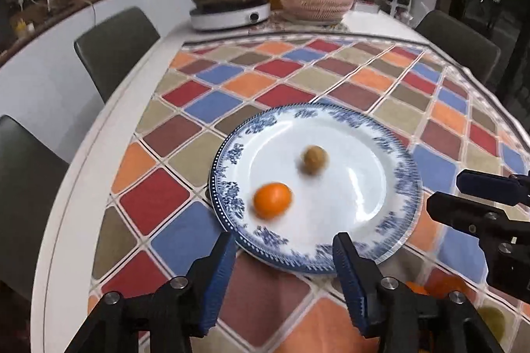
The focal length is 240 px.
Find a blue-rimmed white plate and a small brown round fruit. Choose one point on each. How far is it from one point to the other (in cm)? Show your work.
Blue-rimmed white plate: pixel (396, 146), depth ≈ 25.6 cm
Small brown round fruit: pixel (315, 159), depth ≈ 23.5 cm
Offset in the image plane ≈ 10.1 cm
Depth offset = 25.6 − 23.5 = 2.1 cm
Total distance = √(offset in the image plane² + depth offset²) = √(10.1² + 2.1²) = 10.3 cm
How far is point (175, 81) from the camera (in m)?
0.388
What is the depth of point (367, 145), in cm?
26.8
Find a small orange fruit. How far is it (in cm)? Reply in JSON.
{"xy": [272, 200], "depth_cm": 20.0}
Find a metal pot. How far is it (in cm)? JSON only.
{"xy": [230, 0], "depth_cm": 50.7}
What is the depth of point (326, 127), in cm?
28.6
